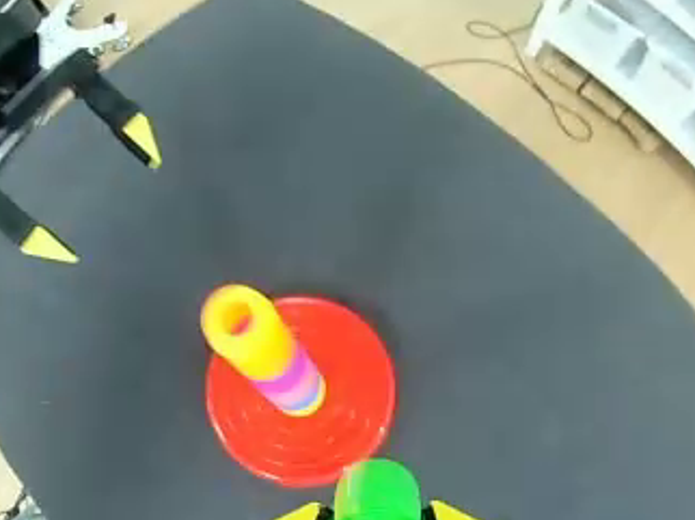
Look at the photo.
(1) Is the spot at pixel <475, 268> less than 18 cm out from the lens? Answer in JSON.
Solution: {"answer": false}
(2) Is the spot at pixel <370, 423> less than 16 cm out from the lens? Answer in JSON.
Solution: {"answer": false}
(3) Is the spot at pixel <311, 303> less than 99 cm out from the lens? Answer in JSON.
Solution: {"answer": true}
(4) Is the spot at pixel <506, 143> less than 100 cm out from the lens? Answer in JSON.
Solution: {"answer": true}
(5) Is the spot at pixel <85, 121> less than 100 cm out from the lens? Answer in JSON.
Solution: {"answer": true}
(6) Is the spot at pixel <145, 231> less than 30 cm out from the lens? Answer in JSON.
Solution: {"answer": false}
